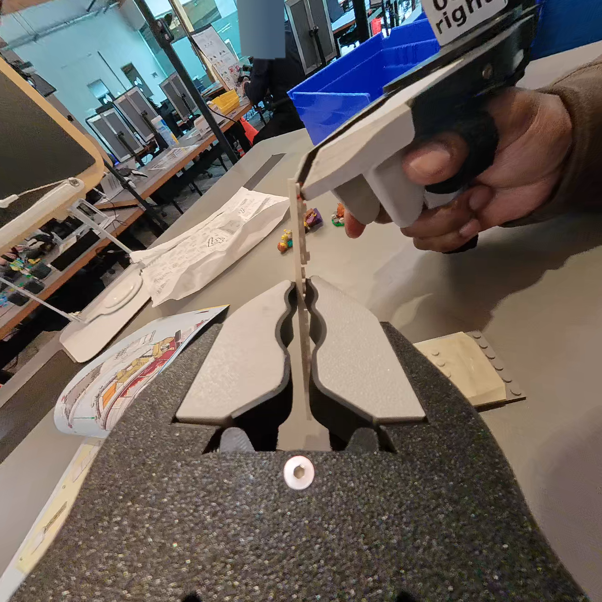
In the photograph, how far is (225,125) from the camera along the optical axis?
5.953ft

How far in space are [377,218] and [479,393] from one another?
0.136m

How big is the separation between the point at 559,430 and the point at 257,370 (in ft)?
0.552

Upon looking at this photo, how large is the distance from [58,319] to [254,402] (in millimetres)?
1898

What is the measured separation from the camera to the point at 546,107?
0.138 meters

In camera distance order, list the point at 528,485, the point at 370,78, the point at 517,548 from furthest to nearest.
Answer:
the point at 370,78 > the point at 528,485 > the point at 517,548

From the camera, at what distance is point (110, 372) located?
0.801 feet

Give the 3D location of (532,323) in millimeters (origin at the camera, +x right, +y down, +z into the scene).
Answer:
(156, 15, 170)

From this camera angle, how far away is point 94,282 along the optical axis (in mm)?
1432

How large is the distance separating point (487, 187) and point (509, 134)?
3.1 centimetres

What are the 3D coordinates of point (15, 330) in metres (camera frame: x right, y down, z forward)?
(-1.471, 0.154, 1.300)

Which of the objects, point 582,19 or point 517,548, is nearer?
point 517,548

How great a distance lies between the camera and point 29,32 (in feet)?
15.632

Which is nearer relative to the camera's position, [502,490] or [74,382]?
[502,490]

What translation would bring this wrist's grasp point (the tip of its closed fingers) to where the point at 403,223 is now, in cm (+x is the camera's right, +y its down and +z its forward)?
(5.8, -3.3, -0.4)

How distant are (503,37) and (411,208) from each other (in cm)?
7.3

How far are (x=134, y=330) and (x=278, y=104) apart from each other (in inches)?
83.38

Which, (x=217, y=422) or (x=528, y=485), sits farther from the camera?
(x=528, y=485)

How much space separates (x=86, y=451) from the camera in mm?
252

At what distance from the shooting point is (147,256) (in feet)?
1.526

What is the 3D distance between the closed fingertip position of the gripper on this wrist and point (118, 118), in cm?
272.0

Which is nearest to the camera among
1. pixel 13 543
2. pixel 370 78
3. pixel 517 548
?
pixel 517 548

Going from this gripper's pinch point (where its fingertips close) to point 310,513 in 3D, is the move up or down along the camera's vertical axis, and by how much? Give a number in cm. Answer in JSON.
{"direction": "down", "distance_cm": 4.7}

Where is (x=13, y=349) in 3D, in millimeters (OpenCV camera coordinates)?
(-1424, 240, 1250)

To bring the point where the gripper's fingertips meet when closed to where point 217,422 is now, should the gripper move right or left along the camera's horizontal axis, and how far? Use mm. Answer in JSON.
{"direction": "left", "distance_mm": 20}

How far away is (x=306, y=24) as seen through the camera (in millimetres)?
1383

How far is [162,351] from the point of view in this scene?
0.244 m
